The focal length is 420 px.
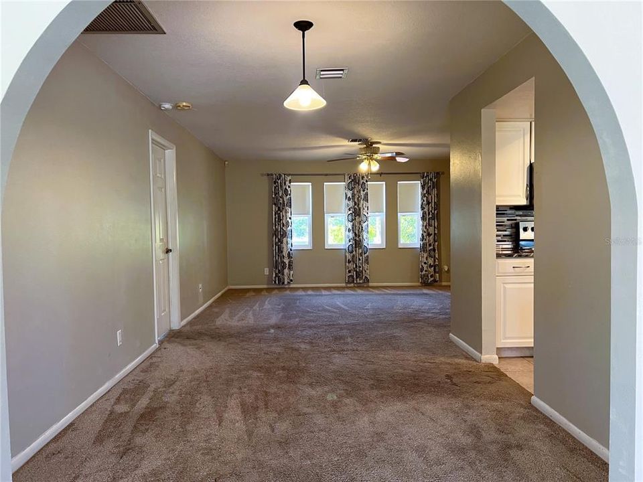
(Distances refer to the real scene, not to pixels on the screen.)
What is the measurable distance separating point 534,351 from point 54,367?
9.66ft

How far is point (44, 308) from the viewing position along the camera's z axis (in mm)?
2338

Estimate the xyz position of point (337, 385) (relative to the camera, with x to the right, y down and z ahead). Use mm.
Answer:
(122, 1071, 3104)

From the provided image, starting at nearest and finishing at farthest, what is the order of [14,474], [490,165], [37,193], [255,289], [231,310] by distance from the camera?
[14,474]
[37,193]
[490,165]
[231,310]
[255,289]

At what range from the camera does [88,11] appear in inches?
45.8

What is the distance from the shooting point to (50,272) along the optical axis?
7.91ft

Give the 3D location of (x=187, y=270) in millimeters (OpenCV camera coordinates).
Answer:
(-1729, 384, 5387)

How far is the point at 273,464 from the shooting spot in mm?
2061

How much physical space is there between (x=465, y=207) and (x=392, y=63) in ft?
4.80

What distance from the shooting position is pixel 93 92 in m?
2.98

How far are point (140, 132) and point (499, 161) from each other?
3.33 metres

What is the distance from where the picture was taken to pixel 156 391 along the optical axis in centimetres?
301

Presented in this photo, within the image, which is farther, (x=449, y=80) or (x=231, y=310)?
(x=231, y=310)

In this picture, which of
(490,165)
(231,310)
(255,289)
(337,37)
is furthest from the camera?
(255,289)

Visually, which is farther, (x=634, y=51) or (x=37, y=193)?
(x=37, y=193)

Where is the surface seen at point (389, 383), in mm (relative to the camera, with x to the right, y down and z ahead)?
(511, 1069, 3143)

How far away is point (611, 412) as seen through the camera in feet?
4.00

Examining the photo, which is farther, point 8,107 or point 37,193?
point 37,193

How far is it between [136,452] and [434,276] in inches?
268

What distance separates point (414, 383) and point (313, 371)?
81 centimetres

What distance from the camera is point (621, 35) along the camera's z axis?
3.70 feet

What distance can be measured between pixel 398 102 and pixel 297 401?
3.04 meters

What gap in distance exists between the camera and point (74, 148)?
2.70m
